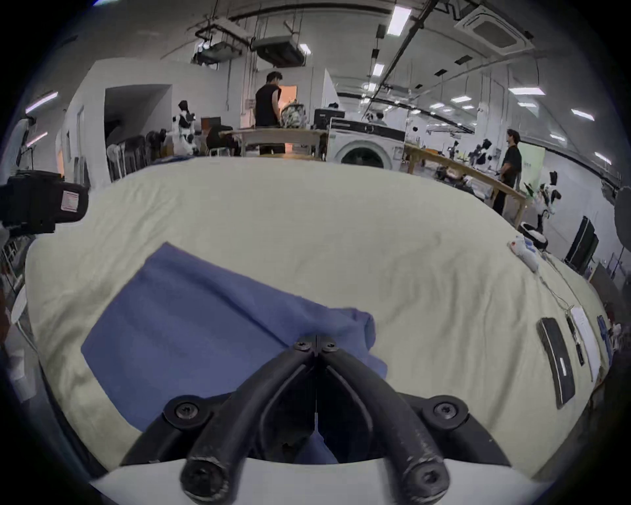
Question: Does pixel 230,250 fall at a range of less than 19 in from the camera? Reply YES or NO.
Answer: YES

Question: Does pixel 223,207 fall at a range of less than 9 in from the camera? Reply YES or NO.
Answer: NO

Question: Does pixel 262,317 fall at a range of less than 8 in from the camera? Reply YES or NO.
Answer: YES

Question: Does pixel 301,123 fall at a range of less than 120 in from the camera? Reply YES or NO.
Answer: YES

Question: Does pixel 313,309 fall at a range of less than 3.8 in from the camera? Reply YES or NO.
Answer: NO

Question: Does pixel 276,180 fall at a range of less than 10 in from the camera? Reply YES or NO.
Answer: NO

